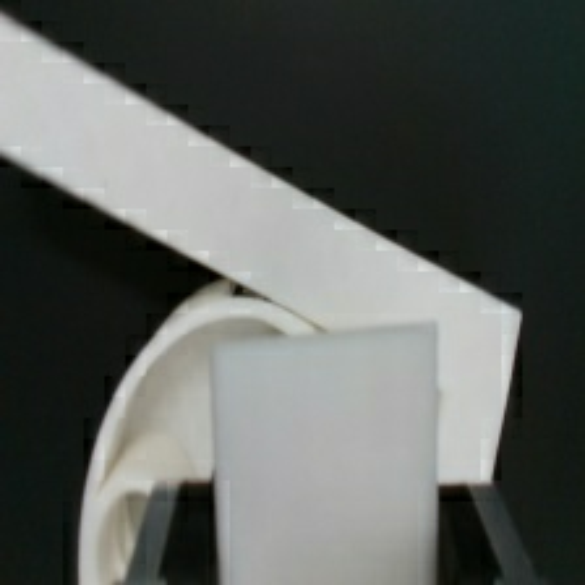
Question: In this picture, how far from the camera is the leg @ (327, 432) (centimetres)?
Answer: 7.1

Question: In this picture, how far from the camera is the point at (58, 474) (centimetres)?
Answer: 15.8

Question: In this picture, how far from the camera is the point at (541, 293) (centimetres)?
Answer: 15.9

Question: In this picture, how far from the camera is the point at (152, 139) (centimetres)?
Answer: 12.1

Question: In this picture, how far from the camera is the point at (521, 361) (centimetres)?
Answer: 16.0

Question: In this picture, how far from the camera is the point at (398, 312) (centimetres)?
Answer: 12.8

